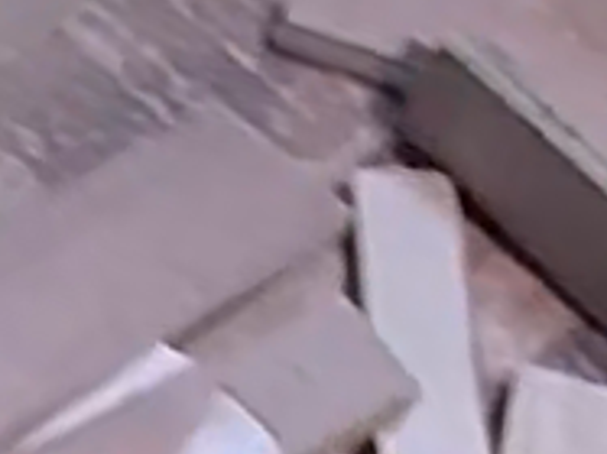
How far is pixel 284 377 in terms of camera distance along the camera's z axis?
61.6 cm

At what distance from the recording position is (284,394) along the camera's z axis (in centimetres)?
61.0

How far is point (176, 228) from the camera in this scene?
66.2 centimetres

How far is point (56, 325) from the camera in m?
0.615

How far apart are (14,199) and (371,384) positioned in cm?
14.5

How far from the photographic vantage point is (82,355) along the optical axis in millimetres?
611

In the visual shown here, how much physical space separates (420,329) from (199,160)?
0.103 meters

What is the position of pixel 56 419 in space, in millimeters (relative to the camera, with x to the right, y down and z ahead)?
(-77, 60, 587)

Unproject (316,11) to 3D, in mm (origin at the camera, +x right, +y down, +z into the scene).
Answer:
(5, -82, 734)

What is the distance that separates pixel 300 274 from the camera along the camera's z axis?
0.668 metres

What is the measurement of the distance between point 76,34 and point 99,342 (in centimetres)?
16.1

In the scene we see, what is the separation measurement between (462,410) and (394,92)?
145mm

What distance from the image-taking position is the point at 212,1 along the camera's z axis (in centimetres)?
75.7

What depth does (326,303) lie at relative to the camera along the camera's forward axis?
658mm

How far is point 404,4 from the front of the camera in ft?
2.427

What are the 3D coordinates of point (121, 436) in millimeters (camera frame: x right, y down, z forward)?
(-56, 65, 586)

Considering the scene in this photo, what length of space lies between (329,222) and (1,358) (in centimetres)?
14.1
